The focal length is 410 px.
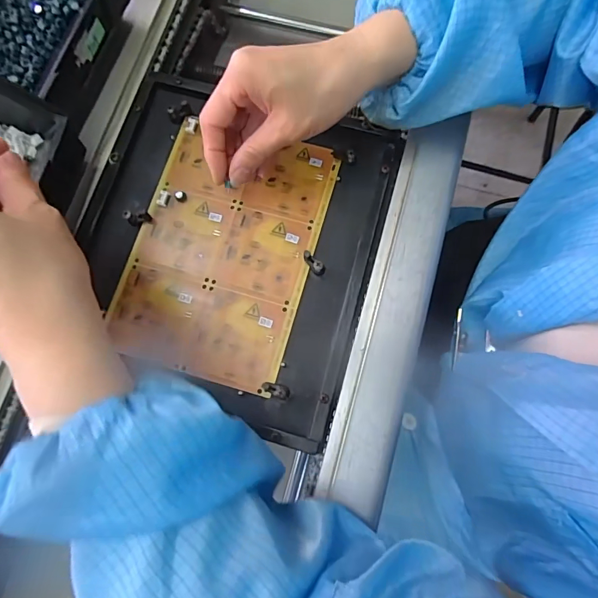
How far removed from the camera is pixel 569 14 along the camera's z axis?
0.269 meters

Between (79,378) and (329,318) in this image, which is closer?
(79,378)

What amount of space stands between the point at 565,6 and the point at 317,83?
17.6 cm

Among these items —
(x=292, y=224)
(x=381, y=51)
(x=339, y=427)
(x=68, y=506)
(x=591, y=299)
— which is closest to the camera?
(x=68, y=506)

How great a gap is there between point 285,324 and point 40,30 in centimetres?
31.2

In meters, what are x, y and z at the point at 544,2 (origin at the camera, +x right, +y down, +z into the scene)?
(0.160, -0.193, 0.264)

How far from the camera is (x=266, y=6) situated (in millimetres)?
526

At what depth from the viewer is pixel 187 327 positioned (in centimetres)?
31.7

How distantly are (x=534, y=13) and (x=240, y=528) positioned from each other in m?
0.357

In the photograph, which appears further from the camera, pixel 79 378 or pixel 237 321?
pixel 237 321

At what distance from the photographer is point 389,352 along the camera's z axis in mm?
299

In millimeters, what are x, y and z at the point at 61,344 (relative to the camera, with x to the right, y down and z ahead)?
(-107, 20, 183)

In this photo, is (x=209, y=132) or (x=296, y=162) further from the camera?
(x=296, y=162)

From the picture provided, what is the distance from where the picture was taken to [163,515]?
0.172 meters

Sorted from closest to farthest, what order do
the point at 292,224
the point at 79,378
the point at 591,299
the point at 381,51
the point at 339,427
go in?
the point at 79,378
the point at 591,299
the point at 381,51
the point at 339,427
the point at 292,224

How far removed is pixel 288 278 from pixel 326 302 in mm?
36

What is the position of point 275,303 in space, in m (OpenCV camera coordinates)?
(-0.018, 0.004, 0.321)

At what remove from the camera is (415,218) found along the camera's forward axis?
324 mm

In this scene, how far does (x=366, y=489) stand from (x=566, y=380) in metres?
0.147

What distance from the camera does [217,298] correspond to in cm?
32.1

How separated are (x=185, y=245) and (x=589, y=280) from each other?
10.92 inches

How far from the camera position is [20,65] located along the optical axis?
1.070 feet

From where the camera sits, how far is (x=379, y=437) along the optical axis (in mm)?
285
